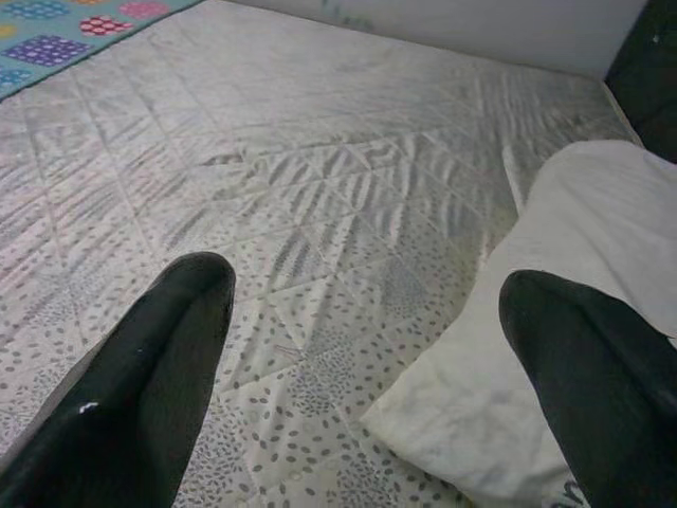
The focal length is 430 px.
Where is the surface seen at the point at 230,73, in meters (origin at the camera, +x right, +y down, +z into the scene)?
(-0.255, -0.406, 0.953)

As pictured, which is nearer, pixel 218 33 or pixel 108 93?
pixel 108 93

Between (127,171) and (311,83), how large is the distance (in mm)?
486

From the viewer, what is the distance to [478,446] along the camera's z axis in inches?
13.70

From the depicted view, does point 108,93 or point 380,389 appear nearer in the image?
point 380,389

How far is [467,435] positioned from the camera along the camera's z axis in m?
0.354

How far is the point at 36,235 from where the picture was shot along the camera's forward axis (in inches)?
21.34

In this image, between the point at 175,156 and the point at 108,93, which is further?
the point at 108,93

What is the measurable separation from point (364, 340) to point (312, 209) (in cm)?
24.0

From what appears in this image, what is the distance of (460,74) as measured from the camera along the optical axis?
3.700 feet

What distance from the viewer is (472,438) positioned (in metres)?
0.352

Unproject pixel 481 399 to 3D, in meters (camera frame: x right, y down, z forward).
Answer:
(0.114, 0.119, 0.359)

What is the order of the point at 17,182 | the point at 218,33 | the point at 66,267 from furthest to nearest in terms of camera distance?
1. the point at 218,33
2. the point at 17,182
3. the point at 66,267

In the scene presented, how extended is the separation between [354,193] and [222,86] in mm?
431

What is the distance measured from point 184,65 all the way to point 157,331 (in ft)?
3.415

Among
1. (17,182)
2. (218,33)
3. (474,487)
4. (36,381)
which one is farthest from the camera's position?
(218,33)

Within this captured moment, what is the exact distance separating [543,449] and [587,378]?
1.006 ft

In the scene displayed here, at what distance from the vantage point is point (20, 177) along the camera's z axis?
618 millimetres

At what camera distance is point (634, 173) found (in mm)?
574

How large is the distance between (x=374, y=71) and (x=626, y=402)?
1123 mm

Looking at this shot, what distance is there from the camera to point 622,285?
1.280 ft

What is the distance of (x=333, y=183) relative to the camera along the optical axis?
0.705 meters

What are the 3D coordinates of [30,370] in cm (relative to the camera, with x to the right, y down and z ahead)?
(-30.6, 11.2, 41.8)
